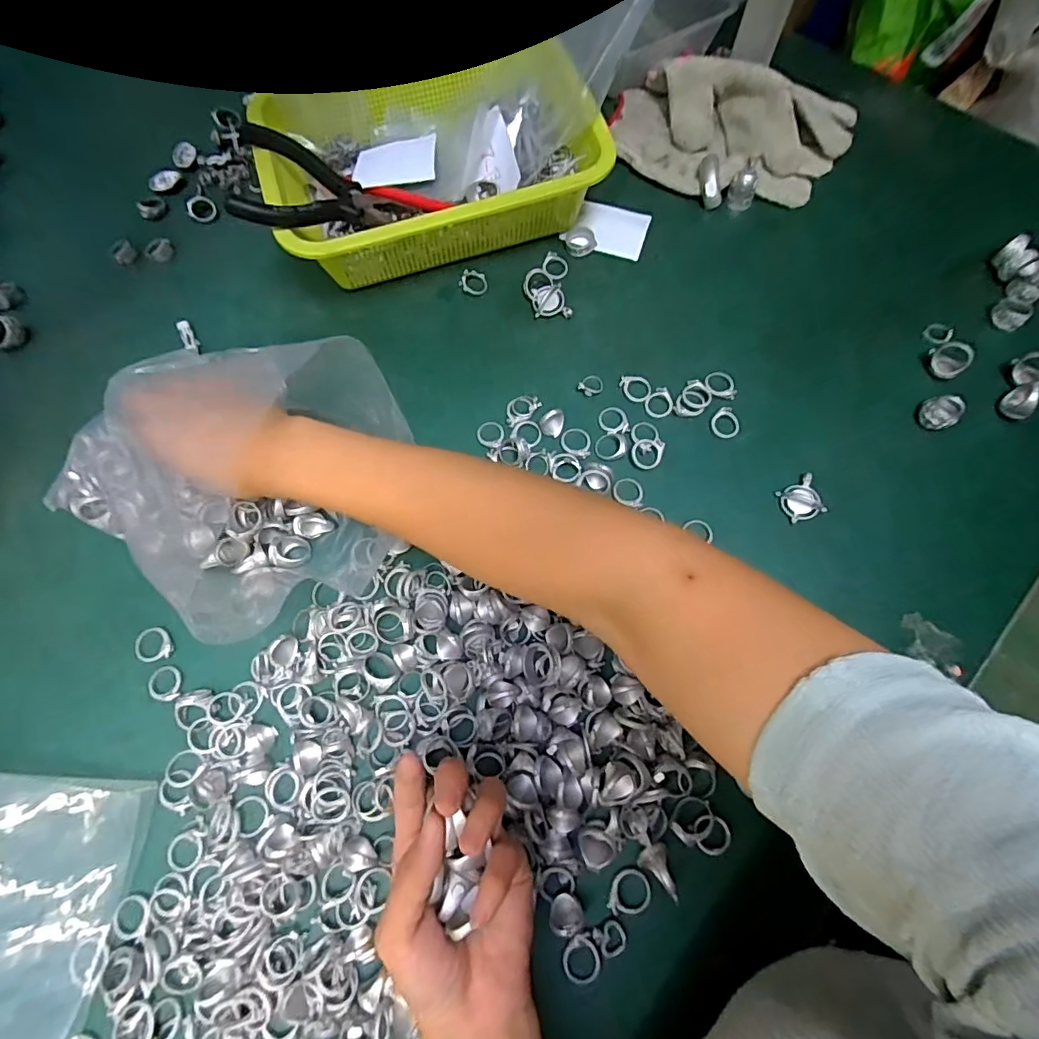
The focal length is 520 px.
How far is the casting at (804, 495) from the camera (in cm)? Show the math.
Edge pixels: (801, 475), (819, 515)
Real size ≈ 3.2 cm
Apparent size = √((819 − 801)² + (515 − 475)²) = 44 px
Distance from the camera = focal length × real size ÷ apparent size = 520 × 3.2 ÷ 44 = 37.8 cm
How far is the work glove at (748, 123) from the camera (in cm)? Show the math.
Edge pixels: (617, 105), (850, 147)
Real size ≈ 21.8 cm
Apparent size = √((850 − 617)² + (147 − 105)²) = 237 px
Distance from the camera = focal length × real size ÷ apparent size = 520 × 21.8 ÷ 237 = 47.8 cm
